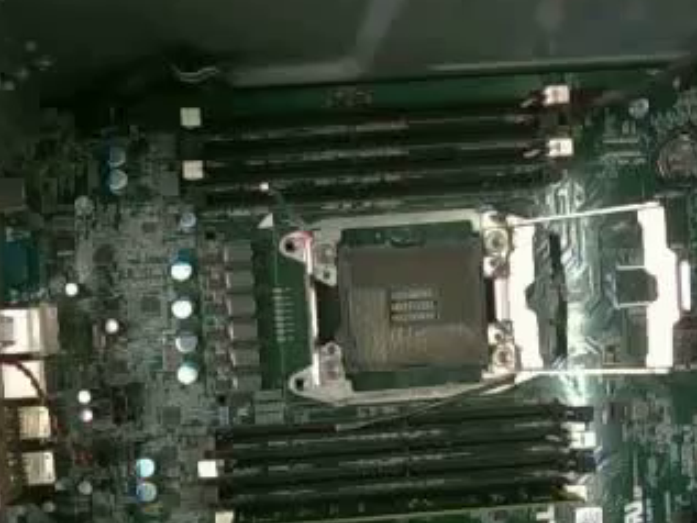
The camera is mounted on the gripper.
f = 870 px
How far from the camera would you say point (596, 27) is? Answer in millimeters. approximately 324 mm
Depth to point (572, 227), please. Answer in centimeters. approximately 36.5 cm
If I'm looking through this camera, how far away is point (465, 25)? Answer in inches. approximately 12.2 in
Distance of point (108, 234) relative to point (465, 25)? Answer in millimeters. approximately 156 mm
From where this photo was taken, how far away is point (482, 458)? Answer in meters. approximately 0.352 m
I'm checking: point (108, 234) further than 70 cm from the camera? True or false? false
